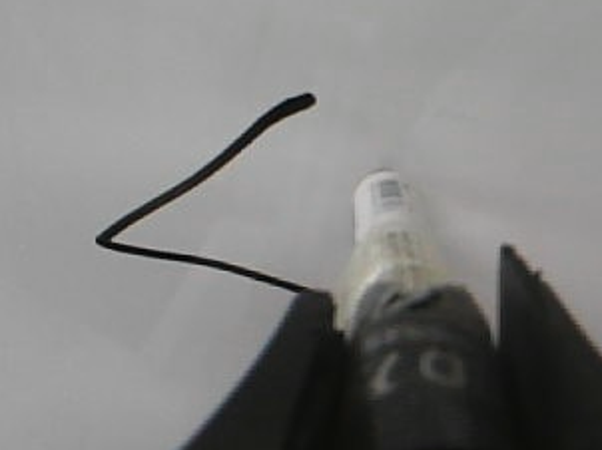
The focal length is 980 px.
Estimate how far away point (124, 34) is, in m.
0.241
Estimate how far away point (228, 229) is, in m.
0.253
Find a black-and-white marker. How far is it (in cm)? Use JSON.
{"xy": [411, 405], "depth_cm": 9.2}
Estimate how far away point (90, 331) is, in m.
0.278
